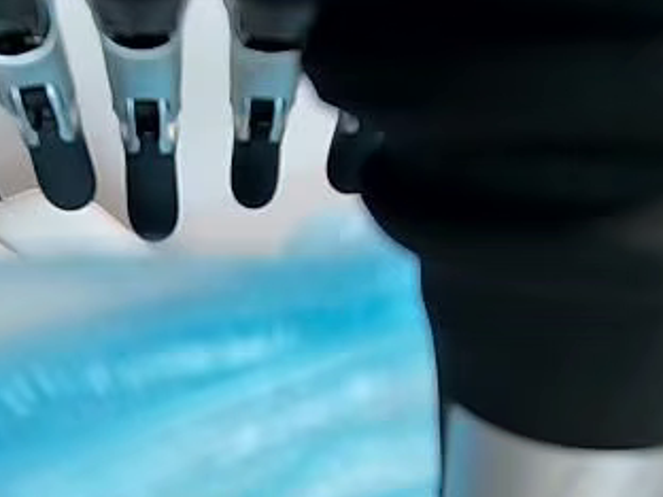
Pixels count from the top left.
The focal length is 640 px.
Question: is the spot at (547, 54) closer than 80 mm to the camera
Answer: Yes

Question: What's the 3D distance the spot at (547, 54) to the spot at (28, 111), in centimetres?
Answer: 12 cm

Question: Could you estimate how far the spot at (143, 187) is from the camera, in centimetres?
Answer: 17 cm

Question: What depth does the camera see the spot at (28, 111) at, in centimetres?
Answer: 14 cm

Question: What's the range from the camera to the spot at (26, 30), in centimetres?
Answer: 11 cm

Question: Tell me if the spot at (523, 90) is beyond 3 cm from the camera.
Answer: Yes

